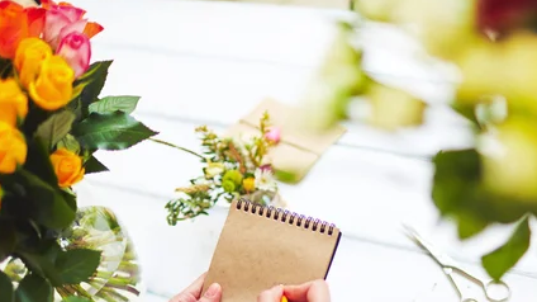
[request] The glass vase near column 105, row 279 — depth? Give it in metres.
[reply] 1.25
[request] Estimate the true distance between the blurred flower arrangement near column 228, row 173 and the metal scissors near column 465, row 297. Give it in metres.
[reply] 0.35
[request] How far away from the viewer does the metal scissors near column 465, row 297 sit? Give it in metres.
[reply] 1.28
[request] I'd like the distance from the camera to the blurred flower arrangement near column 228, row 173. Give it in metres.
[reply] 1.34
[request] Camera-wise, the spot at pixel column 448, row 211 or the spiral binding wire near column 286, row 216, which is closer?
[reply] spot at pixel column 448, row 211
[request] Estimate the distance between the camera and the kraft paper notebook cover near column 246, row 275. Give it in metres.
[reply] 1.24
